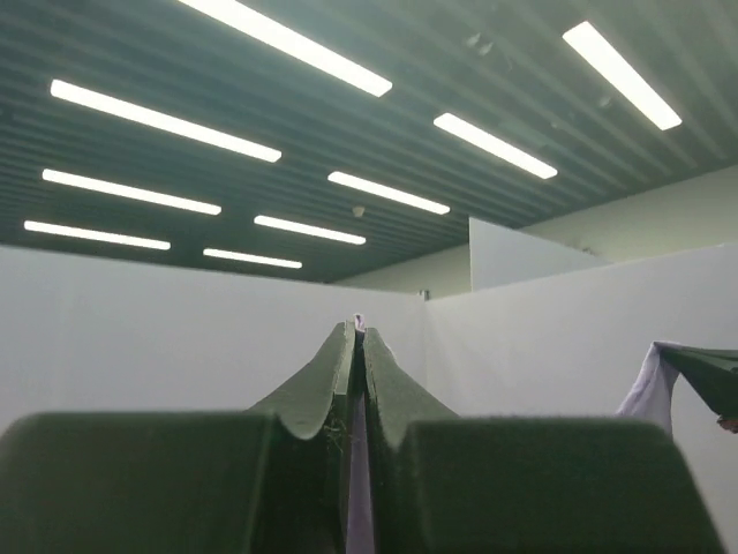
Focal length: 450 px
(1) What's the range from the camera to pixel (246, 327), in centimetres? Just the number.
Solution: 91
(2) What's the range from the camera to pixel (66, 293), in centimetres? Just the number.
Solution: 75
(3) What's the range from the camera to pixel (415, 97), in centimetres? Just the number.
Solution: 294
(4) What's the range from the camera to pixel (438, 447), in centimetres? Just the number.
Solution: 3
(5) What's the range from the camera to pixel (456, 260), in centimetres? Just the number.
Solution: 502
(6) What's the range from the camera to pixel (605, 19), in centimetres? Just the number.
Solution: 241
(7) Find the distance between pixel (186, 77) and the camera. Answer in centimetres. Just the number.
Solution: 266
